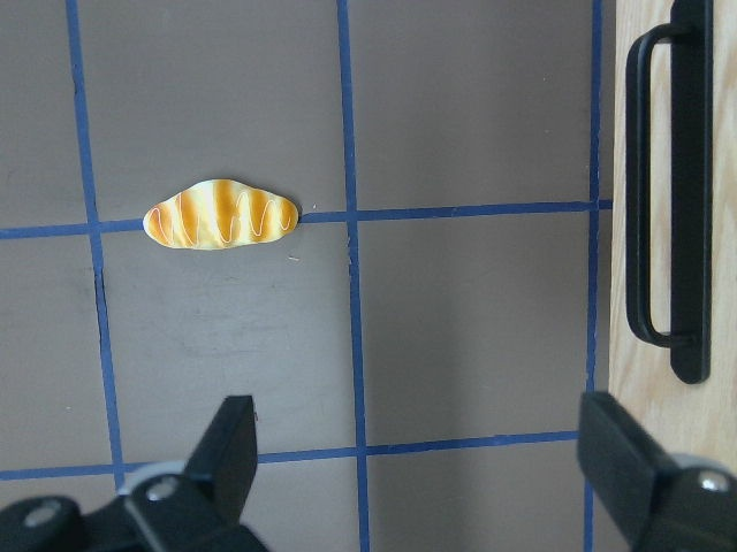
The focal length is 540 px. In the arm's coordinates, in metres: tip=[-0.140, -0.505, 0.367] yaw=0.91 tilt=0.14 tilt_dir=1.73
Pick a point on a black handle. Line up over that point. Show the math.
Black handle: at (686, 31)
Going straight down, the gripper lands at: (362, 275)
Error right in the image ≈ 0.167 m
Error up in the image ≈ 0.153 m
Image right, in the arm's axes = (cos(yaw), sin(yaw)) = (cos(0.91), sin(0.91)) = (0.614, 0.790)
Image up, in the arm's axes = (-sin(yaw), cos(yaw)) = (-0.790, 0.614)
Move = error right * image right + error up * image up = 0.167 * (0.614, 0.790) + 0.153 * (-0.790, 0.614) = (-0.018, 0.226) m
New position = tip + move = (-0.140, -0.505) + (-0.018, 0.226) = (-0.158, -0.279) m
Length of the move = sqrt((-0.018)^2 + 0.226^2) = 0.227 m
Lined up before moving (within 0.02 m)? 0.227 >= 0.02, so no
